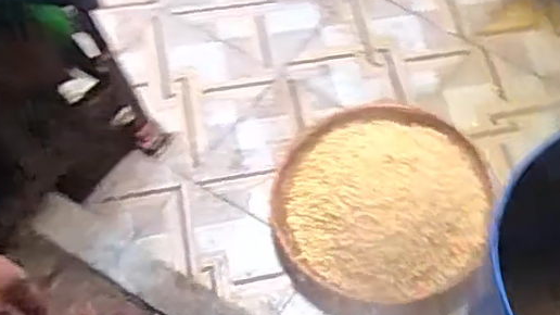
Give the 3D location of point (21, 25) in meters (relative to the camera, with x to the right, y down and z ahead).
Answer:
(-0.503, -0.256, 1.417)

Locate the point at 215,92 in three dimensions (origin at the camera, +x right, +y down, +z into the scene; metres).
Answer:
(-0.167, -0.172, 1.842)

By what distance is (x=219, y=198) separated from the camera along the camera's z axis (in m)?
1.675

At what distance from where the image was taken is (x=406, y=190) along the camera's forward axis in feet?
4.820

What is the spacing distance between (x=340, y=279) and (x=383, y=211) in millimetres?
189

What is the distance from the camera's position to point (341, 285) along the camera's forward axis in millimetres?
1477

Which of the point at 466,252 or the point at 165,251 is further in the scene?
the point at 165,251

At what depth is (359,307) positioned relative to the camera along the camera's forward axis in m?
1.464

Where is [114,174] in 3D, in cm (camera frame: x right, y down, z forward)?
(-40.5, 4.8, 170.7)

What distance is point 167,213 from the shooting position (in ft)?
5.446

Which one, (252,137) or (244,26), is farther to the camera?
(244,26)

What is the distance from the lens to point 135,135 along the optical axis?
1.725 m

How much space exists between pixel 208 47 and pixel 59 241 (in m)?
0.718

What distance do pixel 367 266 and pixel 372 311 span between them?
0.348 ft

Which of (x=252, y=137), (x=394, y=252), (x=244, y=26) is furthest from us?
(x=244, y=26)

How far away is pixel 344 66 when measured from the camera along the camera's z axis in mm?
1870

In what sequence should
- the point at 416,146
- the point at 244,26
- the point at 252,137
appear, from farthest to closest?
the point at 244,26 > the point at 252,137 > the point at 416,146

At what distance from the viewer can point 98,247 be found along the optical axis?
4.743 feet

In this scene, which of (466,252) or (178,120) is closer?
(466,252)

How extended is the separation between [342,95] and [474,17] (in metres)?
0.487

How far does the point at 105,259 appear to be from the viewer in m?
1.431

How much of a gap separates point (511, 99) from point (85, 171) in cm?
112.1

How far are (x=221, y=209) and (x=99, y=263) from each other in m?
0.350
